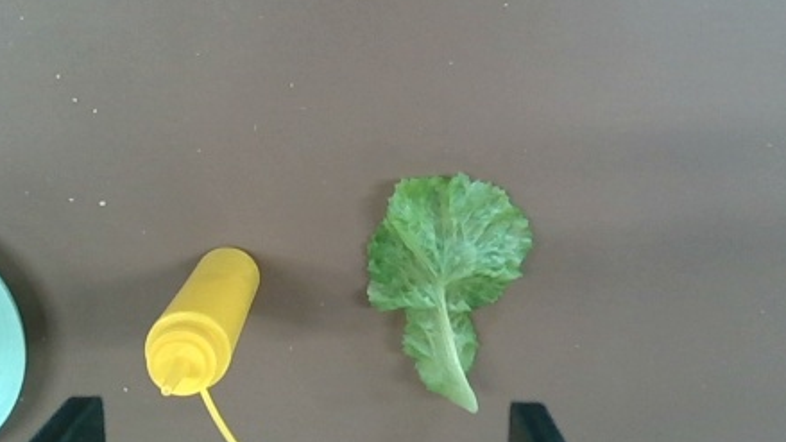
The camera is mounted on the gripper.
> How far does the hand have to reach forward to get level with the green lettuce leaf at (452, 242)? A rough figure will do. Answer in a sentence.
Ignoring sideways offset, the green lettuce leaf at (452, 242) is ahead of the fingertips along the gripper's axis by 33 cm.
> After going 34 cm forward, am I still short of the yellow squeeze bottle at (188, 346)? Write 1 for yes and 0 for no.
0
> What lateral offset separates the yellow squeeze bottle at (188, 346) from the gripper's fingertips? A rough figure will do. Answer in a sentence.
Taken left-right from the claw, the yellow squeeze bottle at (188, 346) is located 8 cm left.
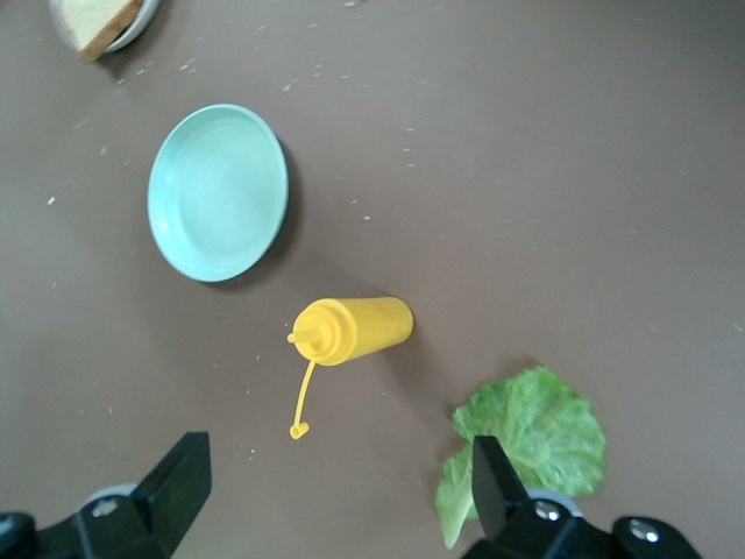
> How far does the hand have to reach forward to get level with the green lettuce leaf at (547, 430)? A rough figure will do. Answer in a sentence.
Ignoring sideways offset, the green lettuce leaf at (547, 430) is ahead of the fingertips along the gripper's axis by 20 cm.
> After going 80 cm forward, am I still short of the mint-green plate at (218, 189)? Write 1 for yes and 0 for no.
0
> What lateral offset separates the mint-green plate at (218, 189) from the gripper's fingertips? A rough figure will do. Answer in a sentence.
Taken left-right from the claw, the mint-green plate at (218, 189) is located 17 cm left.
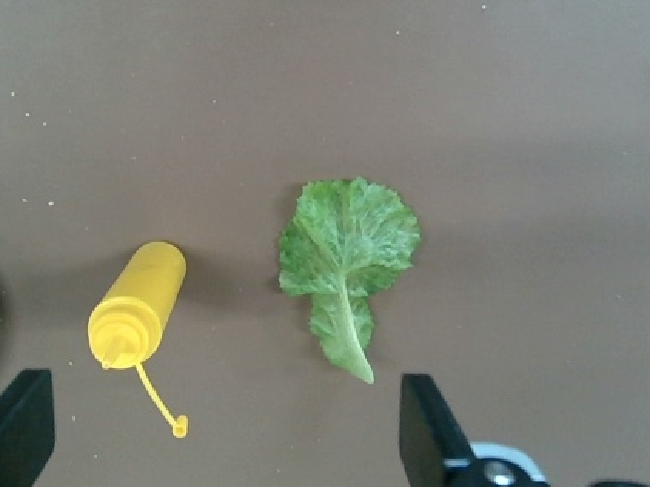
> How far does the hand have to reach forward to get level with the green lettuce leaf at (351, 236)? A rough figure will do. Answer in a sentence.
Ignoring sideways offset, the green lettuce leaf at (351, 236) is ahead of the fingertips along the gripper's axis by 33 cm.
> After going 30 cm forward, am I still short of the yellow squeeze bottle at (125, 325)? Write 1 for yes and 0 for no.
0
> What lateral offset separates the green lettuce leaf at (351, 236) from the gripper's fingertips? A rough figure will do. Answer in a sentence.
Taken left-right from the claw, the green lettuce leaf at (351, 236) is located 8 cm right.
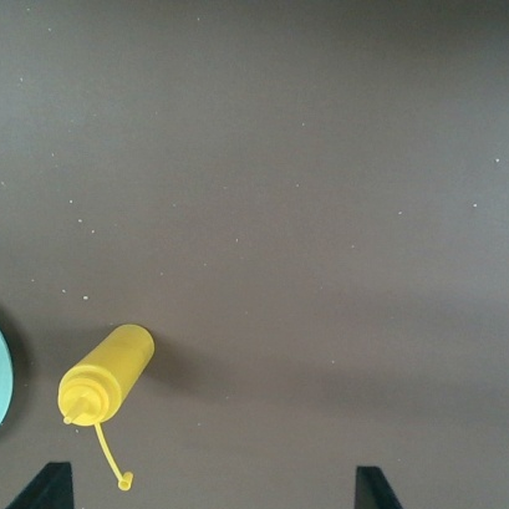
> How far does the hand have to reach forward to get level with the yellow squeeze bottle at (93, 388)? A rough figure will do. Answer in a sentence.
Ignoring sideways offset, the yellow squeeze bottle at (93, 388) is ahead of the fingertips along the gripper's axis by 19 cm.
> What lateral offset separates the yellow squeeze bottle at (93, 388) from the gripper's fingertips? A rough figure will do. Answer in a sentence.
Taken left-right from the claw, the yellow squeeze bottle at (93, 388) is located 10 cm left.
